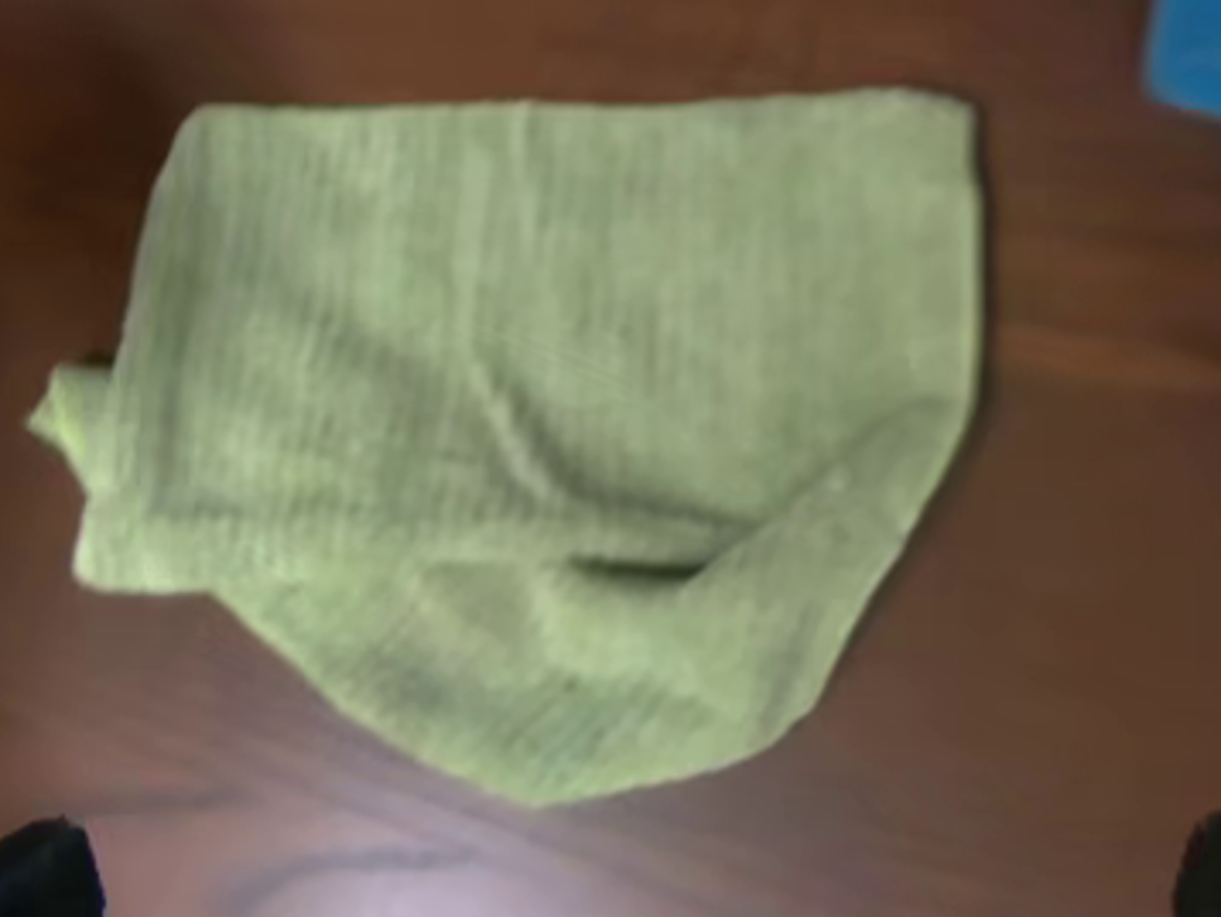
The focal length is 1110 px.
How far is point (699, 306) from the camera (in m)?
0.359
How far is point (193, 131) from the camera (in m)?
0.405
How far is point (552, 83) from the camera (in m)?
0.380
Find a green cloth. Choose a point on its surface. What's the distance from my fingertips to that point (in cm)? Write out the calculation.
Where the fingertips would meet: pixel (620, 902), depth ≈ 9.5 cm
Green cloth: pixel (521, 419), depth ≈ 36.9 cm
Forward = object depth − fingertip depth = 36.9 − 9.5 = 27.4 cm
Right of the fingertips ≈ -3.3 cm
Down from the fingertips ≈ -6.0 cm
Straight-line distance = √(forward² + right² + down²) = √(27.4² + (-3.3)² + (-6.0)²) = 28.2 cm
